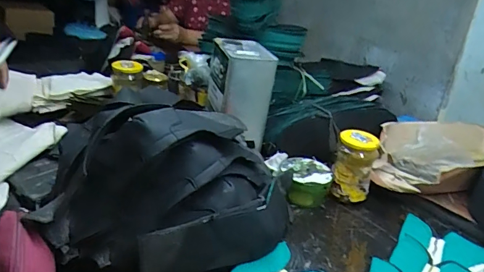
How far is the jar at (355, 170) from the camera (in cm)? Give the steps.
Opposite edges: (362, 130), (346, 202)
True size ≈ 14.1 cm
Size in pixels = √((362 − 346)² + (202 − 130)²) = 74 px
Focal length ≈ 400 px
Distance = focal length × true size / size in pixels = 400 × 14.1 / 74 = 76.2 cm
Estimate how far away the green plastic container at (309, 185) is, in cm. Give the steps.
Opposite edges: (280, 171), (331, 171)
True size ≈ 10.2 cm
Size in pixels = 331 − 280 = 51 px
Distance = focal length × true size / size in pixels = 400 × 10.2 / 51 = 80.0 cm
